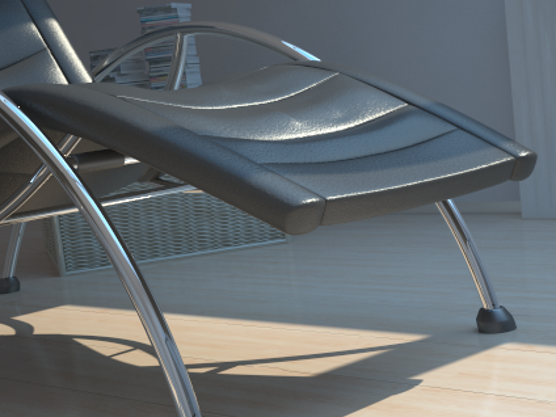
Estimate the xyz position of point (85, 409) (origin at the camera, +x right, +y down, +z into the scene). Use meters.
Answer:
(-0.33, 0.34, 1.98)

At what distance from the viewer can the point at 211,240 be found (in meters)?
3.72

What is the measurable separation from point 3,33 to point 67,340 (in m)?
0.78

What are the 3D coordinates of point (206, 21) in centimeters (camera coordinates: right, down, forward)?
(-16, -41, 264)

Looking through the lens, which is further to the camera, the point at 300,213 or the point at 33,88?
the point at 33,88

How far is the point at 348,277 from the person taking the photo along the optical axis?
2995mm

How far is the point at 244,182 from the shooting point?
5.33 feet

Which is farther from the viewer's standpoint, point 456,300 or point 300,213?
point 456,300

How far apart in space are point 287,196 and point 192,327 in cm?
105

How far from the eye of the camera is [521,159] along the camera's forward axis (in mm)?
1961

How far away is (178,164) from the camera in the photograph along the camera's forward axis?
5.55 feet

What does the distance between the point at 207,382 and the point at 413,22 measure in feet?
7.46

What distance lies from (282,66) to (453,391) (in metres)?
0.78

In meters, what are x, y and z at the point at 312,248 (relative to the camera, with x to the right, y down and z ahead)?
(0.11, 0.12, 3.59)

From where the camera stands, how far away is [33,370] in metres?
2.34

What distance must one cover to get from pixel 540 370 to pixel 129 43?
1402 mm

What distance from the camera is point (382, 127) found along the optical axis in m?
1.99

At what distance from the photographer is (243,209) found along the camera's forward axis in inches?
64.3

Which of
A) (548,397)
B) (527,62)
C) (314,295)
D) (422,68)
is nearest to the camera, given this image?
(548,397)

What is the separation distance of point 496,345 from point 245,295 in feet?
3.12

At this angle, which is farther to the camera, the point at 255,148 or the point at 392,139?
the point at 392,139

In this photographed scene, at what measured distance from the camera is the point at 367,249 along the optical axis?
3.43 meters

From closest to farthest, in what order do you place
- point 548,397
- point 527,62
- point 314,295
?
point 548,397
point 314,295
point 527,62
